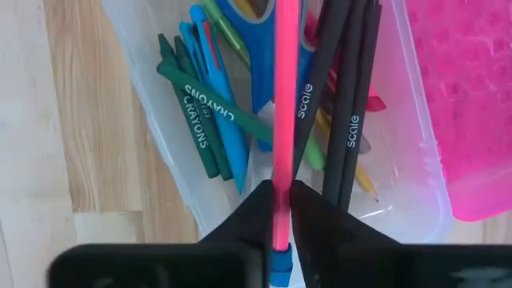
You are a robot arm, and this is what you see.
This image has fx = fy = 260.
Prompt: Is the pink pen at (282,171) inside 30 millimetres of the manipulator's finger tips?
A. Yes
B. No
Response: A

